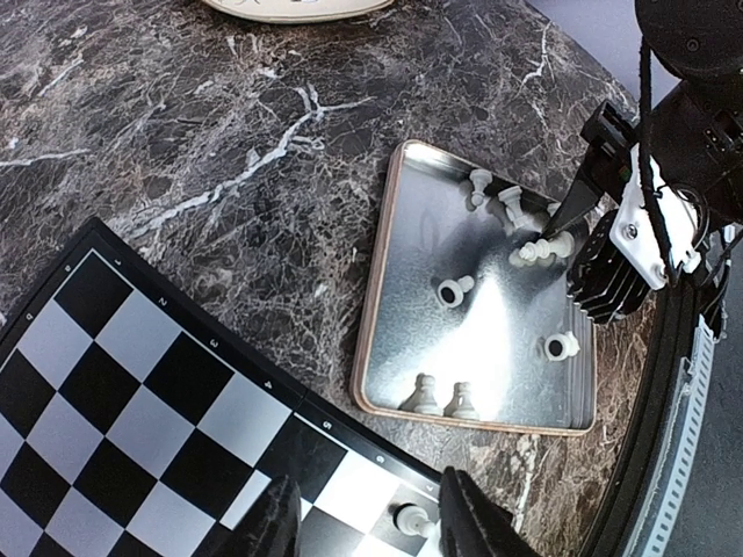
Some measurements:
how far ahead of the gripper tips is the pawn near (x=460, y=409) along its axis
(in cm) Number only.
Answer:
9.8
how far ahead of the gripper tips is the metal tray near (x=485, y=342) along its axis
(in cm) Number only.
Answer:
13.6
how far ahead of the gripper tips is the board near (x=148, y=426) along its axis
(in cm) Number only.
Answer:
5.0
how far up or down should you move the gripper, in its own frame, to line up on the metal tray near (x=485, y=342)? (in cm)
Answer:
4.3 down
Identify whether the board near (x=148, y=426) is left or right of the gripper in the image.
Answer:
left
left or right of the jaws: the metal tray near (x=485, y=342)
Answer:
right
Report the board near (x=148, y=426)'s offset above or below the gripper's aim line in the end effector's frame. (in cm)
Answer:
3.5 down
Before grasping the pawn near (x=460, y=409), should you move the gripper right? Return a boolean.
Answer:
true
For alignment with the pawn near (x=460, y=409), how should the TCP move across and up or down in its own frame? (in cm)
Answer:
5.1 right, 6.2 down
